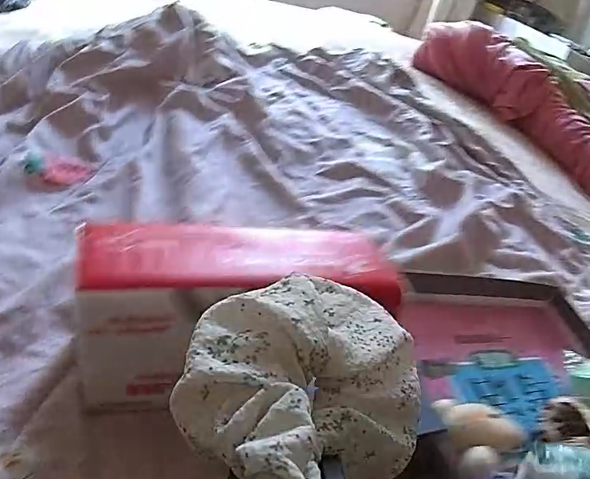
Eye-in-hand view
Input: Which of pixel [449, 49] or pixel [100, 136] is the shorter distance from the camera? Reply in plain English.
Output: Comparing how far pixel [449, 49] and pixel [100, 136] are from the camera, the nearer is pixel [100, 136].
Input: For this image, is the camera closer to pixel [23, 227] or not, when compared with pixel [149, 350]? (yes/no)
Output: no
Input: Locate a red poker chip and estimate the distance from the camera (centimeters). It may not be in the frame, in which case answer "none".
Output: none
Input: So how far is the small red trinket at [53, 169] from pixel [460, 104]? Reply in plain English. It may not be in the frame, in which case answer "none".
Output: Between the small red trinket at [53, 169] and pixel [460, 104], the distance is 91.4 centimetres.
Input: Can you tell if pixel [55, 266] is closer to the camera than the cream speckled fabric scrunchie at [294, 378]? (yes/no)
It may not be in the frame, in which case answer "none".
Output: no
